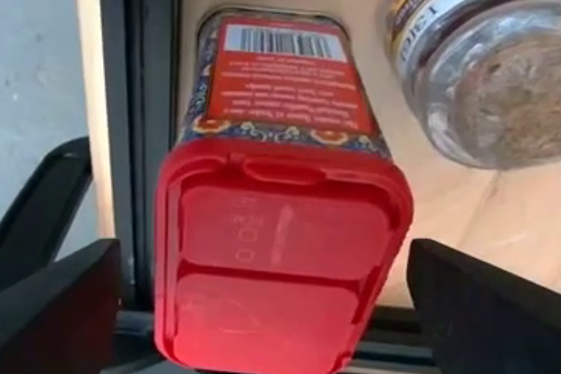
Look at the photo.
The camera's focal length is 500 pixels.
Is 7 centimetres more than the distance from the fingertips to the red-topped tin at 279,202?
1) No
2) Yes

2

